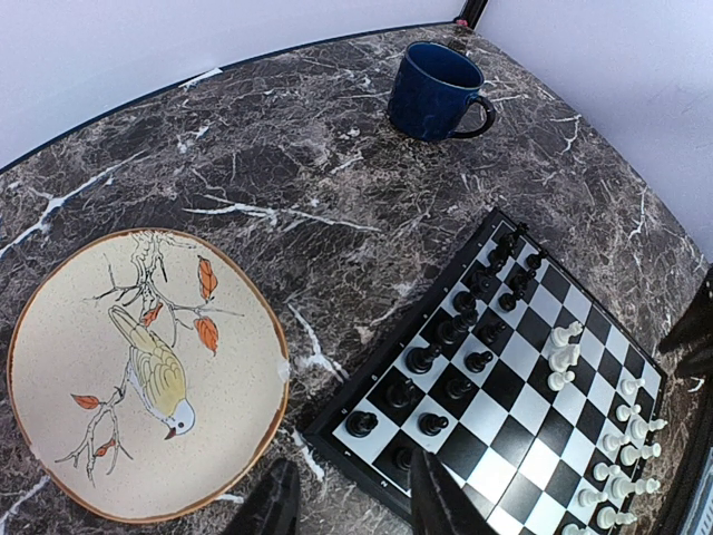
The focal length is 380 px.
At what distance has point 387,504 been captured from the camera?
219 mm

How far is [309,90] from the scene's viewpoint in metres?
0.414

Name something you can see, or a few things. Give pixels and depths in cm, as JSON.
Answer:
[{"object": "round beige plate", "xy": [67, 334], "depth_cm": 21.9}, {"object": "dark blue cup", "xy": [435, 89], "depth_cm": 34.2}]

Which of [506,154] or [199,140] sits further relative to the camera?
[506,154]

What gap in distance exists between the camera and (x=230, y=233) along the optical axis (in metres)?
0.302

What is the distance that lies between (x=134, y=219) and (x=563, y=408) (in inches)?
15.50

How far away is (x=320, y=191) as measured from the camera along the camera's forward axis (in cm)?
34.3

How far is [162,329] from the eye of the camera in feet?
0.799

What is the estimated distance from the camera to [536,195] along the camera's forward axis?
41.2 cm

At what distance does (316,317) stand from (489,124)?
26.3cm

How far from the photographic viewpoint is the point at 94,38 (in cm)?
28.0

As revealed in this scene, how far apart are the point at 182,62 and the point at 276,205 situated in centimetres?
24.7

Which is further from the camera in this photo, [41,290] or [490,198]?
[490,198]

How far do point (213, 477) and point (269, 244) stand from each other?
18.2 centimetres

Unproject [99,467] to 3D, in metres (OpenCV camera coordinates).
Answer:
(-0.157, 0.126, 0.185)

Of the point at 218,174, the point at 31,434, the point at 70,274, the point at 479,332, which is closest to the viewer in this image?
the point at 31,434

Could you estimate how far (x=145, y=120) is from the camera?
343mm

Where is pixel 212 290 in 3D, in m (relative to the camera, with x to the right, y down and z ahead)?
(-0.096, 0.015, 0.261)
